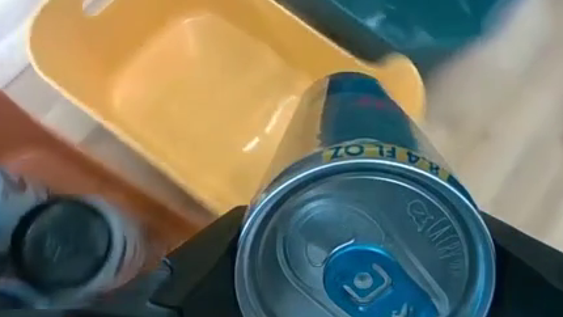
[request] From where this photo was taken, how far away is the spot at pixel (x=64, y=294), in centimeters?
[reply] The distance between the lens and the spot at pixel (x=64, y=294) is 23.7 cm.
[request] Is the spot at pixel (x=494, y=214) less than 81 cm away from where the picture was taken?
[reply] yes
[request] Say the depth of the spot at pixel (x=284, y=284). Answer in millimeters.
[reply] Looking through the camera, the spot at pixel (x=284, y=284) is about 87 mm away.
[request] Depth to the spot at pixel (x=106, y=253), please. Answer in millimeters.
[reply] The z-distance from the camera to the spot at pixel (x=106, y=253) is 247 mm.
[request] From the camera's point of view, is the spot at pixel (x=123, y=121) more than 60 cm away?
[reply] no
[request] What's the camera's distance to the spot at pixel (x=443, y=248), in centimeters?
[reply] From where the picture was taken, the spot at pixel (x=443, y=248) is about 8.1 cm away.
